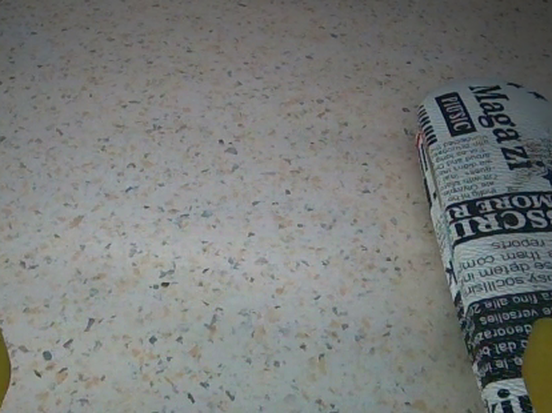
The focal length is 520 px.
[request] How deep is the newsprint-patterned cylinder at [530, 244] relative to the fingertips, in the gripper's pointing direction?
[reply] Still 6.5 centimetres.
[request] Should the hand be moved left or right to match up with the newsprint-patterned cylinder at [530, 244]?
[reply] Pretty sure it's right.
